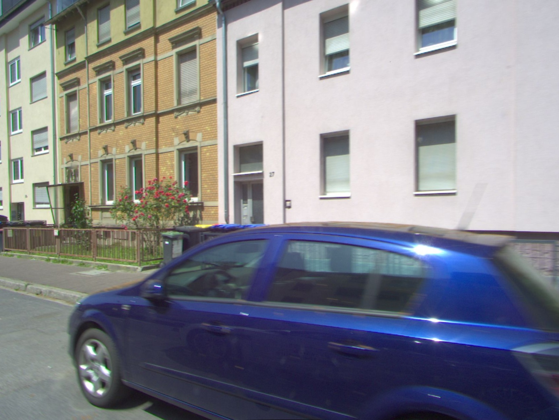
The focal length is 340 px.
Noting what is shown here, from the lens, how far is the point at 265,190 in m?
10.2

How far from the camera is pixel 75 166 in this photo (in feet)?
54.5

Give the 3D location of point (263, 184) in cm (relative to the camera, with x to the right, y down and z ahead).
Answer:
(-50, -76, 1068)

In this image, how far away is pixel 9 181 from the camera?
20.9 m

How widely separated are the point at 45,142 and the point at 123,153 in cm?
745

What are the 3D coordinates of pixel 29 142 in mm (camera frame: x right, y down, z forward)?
(-13828, -3561, 19342)

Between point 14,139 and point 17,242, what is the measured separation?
437 inches

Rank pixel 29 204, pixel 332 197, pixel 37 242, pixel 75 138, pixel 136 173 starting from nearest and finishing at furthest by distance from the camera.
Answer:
pixel 332 197 < pixel 37 242 < pixel 136 173 < pixel 75 138 < pixel 29 204

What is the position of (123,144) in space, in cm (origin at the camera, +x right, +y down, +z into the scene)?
(-638, -259, 1423)

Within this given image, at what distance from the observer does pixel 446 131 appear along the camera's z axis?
787cm

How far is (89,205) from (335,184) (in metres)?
12.1

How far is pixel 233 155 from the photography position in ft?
35.8

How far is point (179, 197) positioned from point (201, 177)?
6.97 ft

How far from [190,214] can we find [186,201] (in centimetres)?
200

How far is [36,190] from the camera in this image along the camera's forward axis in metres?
19.1

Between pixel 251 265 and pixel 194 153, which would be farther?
pixel 194 153

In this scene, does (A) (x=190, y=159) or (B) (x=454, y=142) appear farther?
(A) (x=190, y=159)

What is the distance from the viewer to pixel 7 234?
1324 cm

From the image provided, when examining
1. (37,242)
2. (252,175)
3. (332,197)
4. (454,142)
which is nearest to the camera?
(454,142)

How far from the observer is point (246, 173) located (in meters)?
11.0

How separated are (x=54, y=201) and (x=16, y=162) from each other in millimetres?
6413

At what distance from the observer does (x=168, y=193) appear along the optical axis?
10.8m

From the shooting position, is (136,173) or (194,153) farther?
(136,173)
